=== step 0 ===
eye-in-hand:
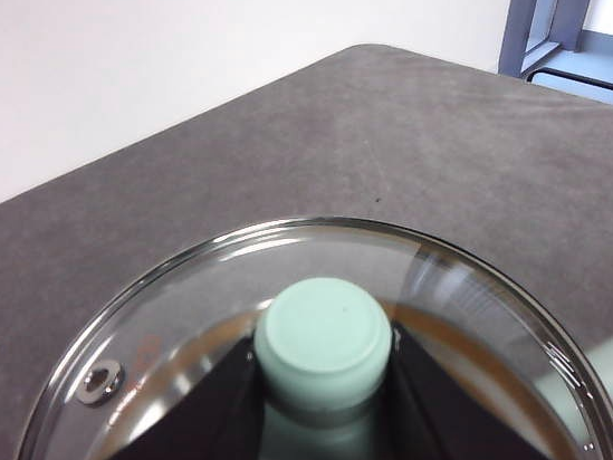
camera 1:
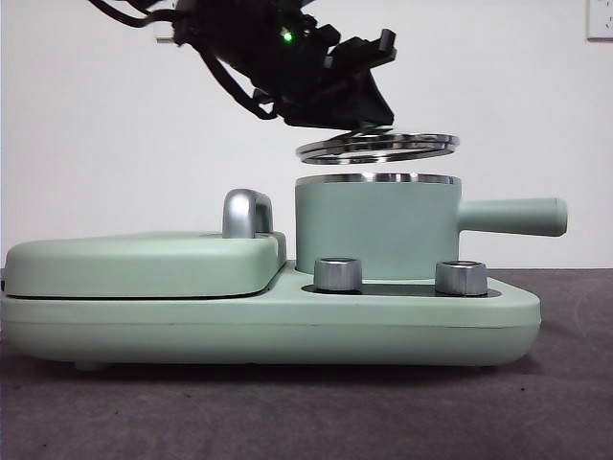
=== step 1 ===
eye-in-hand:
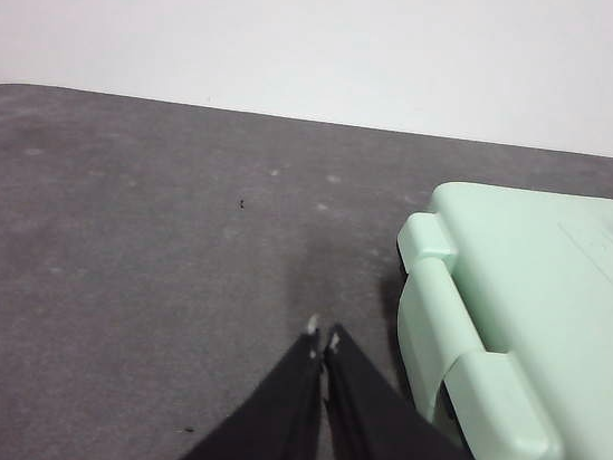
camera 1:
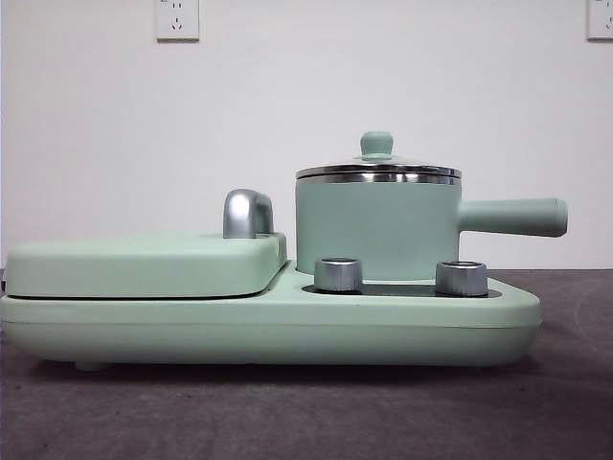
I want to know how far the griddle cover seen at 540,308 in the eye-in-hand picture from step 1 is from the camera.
around 230mm
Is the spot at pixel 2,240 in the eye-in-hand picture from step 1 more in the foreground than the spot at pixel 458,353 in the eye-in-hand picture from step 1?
no
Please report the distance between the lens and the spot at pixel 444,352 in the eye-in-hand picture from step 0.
around 152mm
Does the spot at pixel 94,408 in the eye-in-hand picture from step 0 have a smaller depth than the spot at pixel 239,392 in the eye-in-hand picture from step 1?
yes
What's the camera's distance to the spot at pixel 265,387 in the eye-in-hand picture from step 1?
around 91mm
